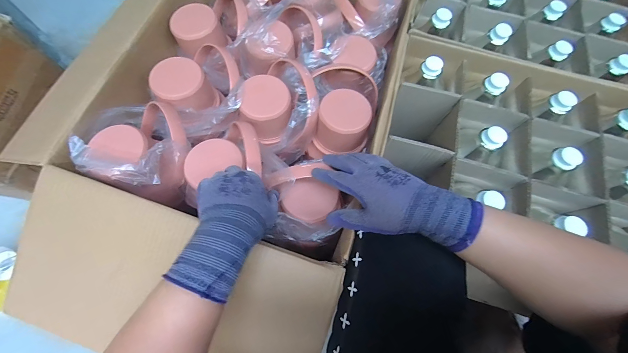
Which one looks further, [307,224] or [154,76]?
[154,76]

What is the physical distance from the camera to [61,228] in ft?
1.41

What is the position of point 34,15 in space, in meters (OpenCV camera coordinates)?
(-0.979, -0.563, 0.933)

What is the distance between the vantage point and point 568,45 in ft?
2.09

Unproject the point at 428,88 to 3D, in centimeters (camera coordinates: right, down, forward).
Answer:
(25.8, -20.0, 60.2)

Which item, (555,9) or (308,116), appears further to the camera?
(555,9)

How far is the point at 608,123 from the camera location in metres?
0.59

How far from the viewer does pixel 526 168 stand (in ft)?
1.80

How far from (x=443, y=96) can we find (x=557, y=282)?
0.46 metres

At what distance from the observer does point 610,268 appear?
0.25 metres

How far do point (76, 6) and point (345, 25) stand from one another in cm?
110.3

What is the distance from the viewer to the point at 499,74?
1.945 ft

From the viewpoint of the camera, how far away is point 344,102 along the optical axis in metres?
0.51

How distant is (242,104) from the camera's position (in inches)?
19.59

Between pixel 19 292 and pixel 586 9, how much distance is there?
1.39m

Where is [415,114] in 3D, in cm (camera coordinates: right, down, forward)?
(26.1, -16.0, 68.4)

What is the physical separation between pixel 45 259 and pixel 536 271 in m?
0.67

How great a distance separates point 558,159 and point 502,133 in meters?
0.12

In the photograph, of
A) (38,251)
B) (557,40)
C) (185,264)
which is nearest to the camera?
(185,264)

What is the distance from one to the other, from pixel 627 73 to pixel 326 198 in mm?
826

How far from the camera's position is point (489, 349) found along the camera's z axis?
0.66m

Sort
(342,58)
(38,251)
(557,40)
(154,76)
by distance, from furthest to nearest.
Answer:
(557,40), (342,58), (154,76), (38,251)

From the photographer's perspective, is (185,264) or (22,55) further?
(22,55)
